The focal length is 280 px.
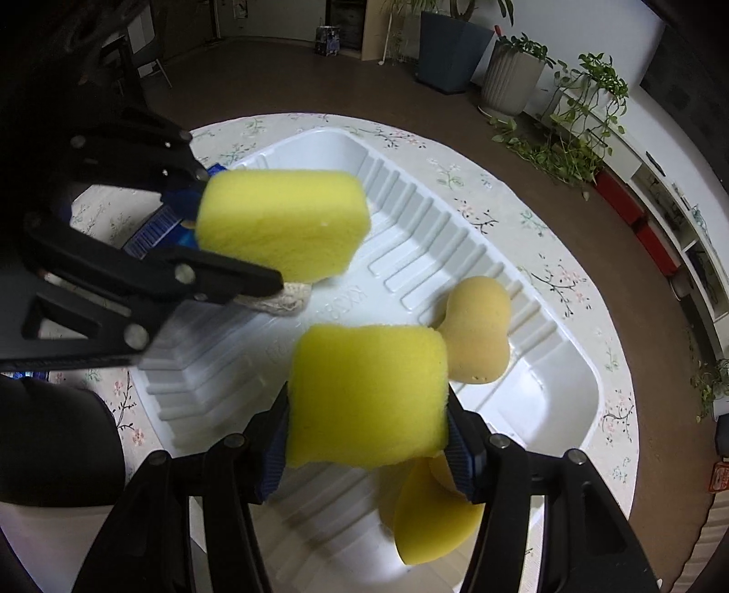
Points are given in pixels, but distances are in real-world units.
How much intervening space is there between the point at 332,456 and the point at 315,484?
3.7 cm

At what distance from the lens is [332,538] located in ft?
0.34

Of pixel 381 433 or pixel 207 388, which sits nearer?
pixel 381 433

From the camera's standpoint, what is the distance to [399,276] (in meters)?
0.16

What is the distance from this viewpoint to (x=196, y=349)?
0.14m

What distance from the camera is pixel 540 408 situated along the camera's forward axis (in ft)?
0.46

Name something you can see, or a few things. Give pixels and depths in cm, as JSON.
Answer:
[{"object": "darker yellow rounded sponge", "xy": [433, 516], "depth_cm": 8.8}]

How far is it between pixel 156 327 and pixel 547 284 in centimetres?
22.8

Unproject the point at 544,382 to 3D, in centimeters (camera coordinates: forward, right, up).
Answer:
(14.4, 11.1, -4.1)

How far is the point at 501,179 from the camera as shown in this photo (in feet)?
3.07

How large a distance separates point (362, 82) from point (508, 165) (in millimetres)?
1004

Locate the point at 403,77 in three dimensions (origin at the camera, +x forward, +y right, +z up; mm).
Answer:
(1313, 251, 1555)

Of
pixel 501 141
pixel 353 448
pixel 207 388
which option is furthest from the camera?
pixel 501 141

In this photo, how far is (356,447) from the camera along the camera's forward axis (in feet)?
0.30

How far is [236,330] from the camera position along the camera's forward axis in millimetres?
143

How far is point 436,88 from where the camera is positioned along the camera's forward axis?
1.25 metres

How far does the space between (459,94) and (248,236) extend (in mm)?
1924

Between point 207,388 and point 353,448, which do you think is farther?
point 207,388
